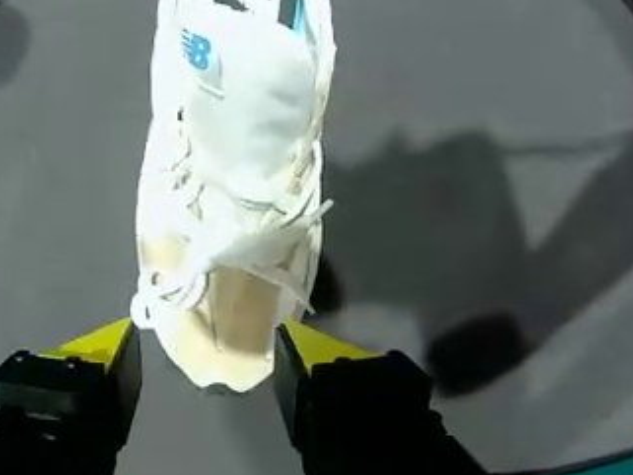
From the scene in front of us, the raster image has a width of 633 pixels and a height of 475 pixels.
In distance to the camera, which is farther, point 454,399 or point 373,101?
point 454,399

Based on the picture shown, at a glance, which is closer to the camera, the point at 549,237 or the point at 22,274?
the point at 22,274

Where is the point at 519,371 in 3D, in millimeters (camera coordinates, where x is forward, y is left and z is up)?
(302, -170, -113)

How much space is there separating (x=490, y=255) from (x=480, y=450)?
16.7 cm

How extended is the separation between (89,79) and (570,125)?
0.378m

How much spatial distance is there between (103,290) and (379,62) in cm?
24.7

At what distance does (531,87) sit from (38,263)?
39.5cm

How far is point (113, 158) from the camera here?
25.0cm

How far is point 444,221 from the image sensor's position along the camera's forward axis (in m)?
0.283

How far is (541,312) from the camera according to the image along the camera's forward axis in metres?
0.300

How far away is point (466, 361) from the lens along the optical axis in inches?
11.55

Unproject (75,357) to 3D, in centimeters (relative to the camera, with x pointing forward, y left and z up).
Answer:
(8.2, 5.3, -3.0)

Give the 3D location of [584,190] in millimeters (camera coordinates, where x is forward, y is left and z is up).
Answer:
(300, -230, 28)

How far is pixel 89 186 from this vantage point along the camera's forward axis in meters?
0.249

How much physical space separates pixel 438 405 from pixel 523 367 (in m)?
0.078

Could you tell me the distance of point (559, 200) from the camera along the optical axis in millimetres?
296

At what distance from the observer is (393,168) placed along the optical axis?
10.84 inches

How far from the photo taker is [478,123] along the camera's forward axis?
282mm

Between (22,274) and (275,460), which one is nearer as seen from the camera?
(22,274)

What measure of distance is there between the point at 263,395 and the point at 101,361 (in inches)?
8.19

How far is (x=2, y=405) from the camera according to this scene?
0.201 ft
